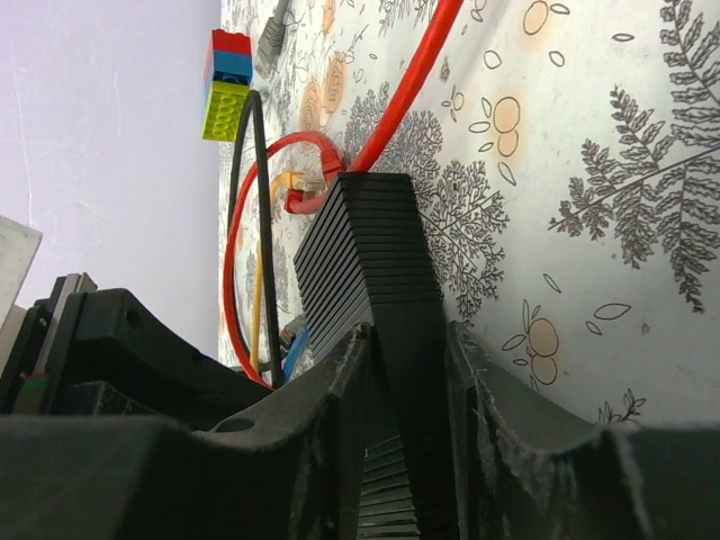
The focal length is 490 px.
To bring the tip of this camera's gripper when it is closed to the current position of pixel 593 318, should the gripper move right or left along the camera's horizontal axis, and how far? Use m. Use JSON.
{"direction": "right", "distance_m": 0.036}

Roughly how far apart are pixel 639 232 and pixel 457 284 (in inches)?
2.59

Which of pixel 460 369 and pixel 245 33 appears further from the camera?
pixel 245 33

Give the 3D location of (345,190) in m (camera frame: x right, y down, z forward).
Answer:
(-0.004, -0.027, 0.165)

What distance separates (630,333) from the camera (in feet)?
0.31

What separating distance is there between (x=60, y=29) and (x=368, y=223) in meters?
0.64

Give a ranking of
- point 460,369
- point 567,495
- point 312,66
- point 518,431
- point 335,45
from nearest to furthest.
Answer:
point 567,495 → point 518,431 → point 460,369 → point 335,45 → point 312,66

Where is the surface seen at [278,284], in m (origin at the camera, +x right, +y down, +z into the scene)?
(-0.058, 0.010, 0.362)

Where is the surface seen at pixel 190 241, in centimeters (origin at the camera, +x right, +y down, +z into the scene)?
(-24.2, -4.1, 73.0)

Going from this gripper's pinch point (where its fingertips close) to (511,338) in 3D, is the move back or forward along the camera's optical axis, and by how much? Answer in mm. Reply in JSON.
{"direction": "back", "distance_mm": 20}

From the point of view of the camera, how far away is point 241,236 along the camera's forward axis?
502 mm

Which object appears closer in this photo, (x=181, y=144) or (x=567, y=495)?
(x=567, y=495)

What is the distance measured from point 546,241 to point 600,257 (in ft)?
0.06

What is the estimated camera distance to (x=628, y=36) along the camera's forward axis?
0.09 m

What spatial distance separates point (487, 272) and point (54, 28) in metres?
0.69

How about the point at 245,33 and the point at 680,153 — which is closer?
the point at 680,153

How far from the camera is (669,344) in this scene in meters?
0.09

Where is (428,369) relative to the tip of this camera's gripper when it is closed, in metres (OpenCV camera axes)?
(0.006, 0.010, -0.005)

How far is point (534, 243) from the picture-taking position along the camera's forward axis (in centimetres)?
11.9

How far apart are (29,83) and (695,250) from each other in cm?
73.6

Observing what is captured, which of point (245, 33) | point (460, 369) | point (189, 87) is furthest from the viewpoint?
point (189, 87)

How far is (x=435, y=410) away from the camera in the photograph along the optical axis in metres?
0.14

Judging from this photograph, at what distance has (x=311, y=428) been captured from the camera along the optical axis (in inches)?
2.90

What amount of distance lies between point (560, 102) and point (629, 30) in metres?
0.02

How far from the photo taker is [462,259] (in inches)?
5.83

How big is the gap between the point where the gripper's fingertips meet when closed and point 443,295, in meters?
0.02

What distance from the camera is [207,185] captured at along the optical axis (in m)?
0.72
